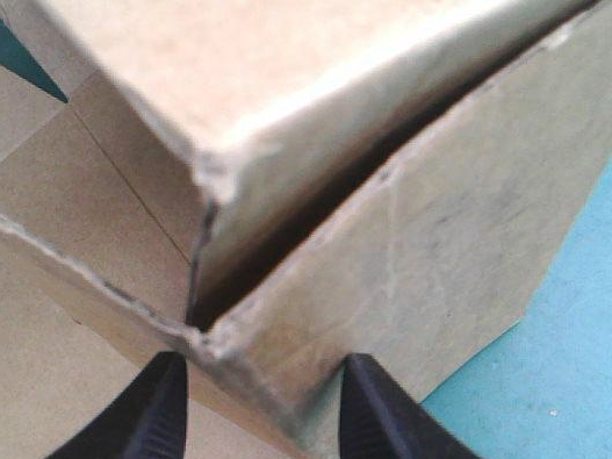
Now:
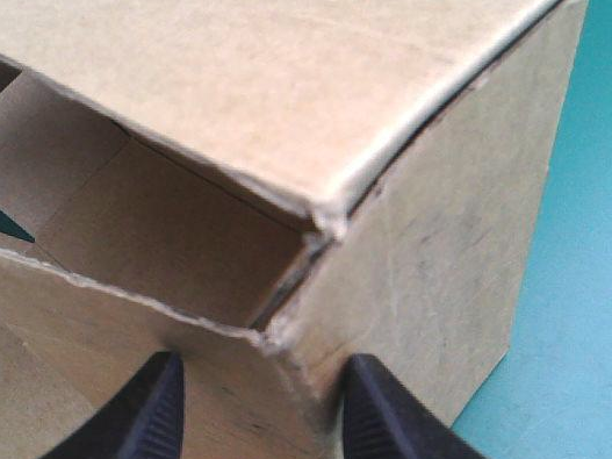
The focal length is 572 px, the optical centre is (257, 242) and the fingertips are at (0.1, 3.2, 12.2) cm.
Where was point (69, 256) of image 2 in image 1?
[99, 124]
